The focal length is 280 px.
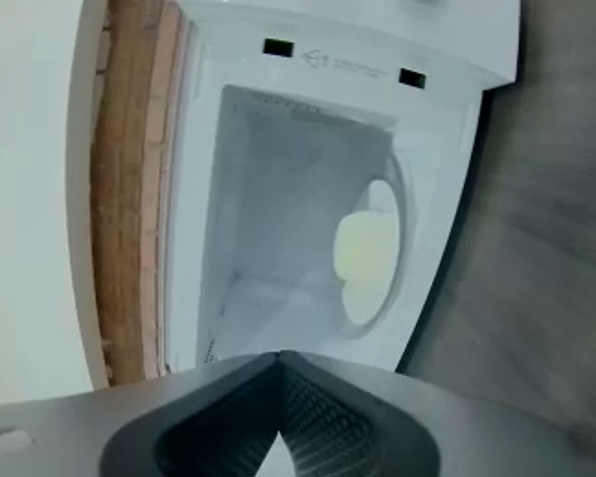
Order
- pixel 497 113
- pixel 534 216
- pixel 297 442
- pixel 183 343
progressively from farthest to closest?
pixel 183 343 → pixel 497 113 → pixel 534 216 → pixel 297 442

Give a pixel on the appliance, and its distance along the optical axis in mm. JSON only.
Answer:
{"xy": [326, 28], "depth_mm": 154}

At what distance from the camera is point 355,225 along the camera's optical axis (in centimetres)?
30.5

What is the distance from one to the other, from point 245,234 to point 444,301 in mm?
342

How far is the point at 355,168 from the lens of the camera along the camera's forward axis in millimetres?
446

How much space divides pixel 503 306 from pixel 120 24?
36.15 inches

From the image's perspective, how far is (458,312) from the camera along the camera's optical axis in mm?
220

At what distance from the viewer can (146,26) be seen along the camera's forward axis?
0.530 meters

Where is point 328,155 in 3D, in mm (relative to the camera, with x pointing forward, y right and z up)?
(442, 51, 135)

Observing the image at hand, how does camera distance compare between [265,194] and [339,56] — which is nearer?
[339,56]

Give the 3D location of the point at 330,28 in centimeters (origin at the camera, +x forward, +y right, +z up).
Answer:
(15.4, 2.3, 13.7)

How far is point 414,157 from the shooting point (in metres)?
0.238

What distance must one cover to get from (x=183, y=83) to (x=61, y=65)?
0.592 meters

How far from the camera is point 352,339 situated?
1.040 feet

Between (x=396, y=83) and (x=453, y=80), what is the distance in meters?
0.047

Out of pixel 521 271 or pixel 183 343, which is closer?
pixel 521 271

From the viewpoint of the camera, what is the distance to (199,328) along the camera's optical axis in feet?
0.816

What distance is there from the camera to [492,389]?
0.166 meters
